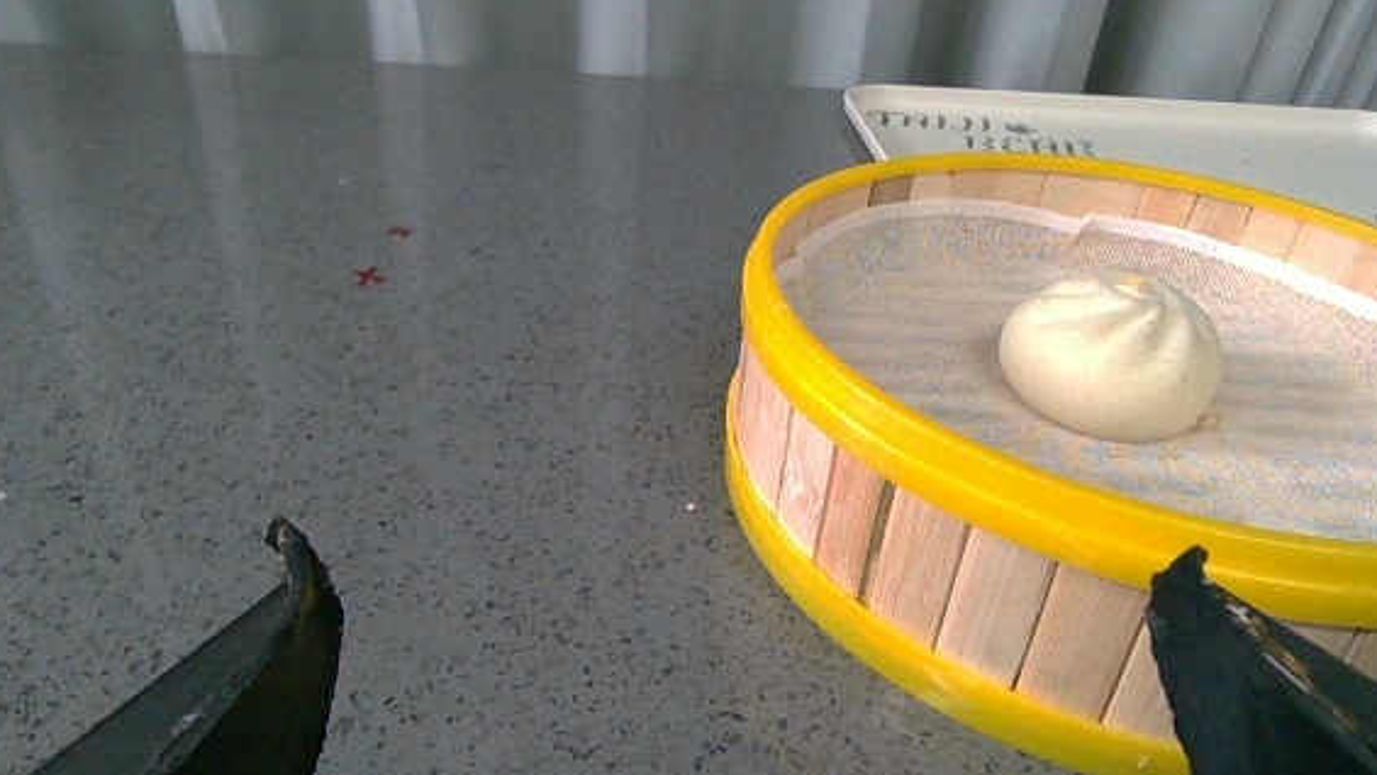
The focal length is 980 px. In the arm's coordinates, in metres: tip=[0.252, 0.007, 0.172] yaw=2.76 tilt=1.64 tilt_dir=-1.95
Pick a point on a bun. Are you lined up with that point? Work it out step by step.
Bun: at (1107, 357)
Where the gripper would land, going straight down: below the picture
Gap right in the picture: about 0.116 m
Gap up in the picture: about 0.157 m
Picture right, in the arm's axes = (cos(yaw), sin(yaw)) = (cos(2.76), sin(2.76)) = (-0.928, 0.372)
Picture up, in the arm's axes = (-sin(yaw), cos(yaw)) = (-0.372, -0.928)
Move = gap right * picture right + gap up * picture up = 0.116 * (-0.928, 0.372) + 0.157 * (-0.372, -0.928) = (-0.166, -0.103) m
Target = tip + move = (0.252, 0.007) + (-0.166, -0.103) = (0.086, -0.096) m
Distance to move = sqrt((-0.166)^2 + (-0.103)^2) = 0.195 m
Lined up (within 0.02 m)? 0.195 >= 0.02, so no
